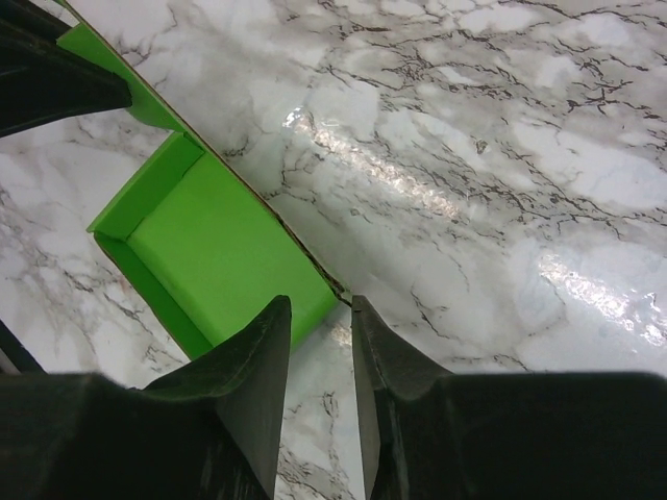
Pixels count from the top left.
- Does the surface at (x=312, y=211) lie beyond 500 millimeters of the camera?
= nope
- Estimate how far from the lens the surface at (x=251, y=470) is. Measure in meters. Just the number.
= 0.078
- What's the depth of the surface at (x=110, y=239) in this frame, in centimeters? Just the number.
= 23.9
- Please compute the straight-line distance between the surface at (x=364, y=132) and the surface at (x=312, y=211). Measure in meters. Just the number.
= 0.050
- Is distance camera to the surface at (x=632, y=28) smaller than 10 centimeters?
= nope
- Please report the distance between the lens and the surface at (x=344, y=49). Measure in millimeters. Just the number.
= 223
